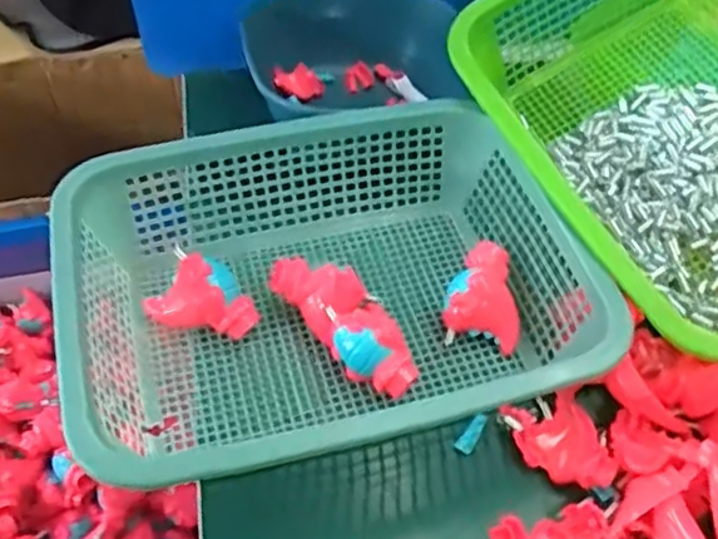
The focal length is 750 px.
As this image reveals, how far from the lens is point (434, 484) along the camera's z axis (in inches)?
20.18

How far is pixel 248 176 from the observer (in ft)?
1.919

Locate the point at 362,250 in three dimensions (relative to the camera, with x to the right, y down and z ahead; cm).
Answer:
(0.3, -1.6, 63.6)

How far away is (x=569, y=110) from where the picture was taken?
0.693 metres

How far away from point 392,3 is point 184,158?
0.993 feet

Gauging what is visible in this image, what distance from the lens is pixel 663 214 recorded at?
1.916ft

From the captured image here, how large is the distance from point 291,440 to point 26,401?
1.914 ft

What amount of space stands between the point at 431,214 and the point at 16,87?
923mm

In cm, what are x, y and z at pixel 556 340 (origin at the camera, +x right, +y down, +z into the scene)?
(14.1, 5.0, 53.4)

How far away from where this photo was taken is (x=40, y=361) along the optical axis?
1.010 m

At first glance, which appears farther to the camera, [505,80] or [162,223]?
[505,80]

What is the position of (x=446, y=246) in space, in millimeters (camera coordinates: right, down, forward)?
(75, -20, 641)

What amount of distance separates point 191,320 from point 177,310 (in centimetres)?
1.2

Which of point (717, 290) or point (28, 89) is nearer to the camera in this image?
point (717, 290)

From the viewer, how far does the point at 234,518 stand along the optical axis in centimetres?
47.7

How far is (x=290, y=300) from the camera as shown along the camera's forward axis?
54.7 centimetres

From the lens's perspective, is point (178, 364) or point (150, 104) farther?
point (150, 104)

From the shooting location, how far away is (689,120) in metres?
0.614

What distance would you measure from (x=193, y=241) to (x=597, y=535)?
36.3 centimetres

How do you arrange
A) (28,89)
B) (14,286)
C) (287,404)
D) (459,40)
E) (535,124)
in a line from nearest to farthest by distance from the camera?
(287,404) → (459,40) → (535,124) → (14,286) → (28,89)

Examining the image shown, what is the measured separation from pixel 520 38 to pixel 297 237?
260 millimetres

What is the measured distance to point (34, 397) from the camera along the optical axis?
2.898 ft

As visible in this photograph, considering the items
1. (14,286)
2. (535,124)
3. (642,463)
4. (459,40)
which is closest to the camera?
(642,463)
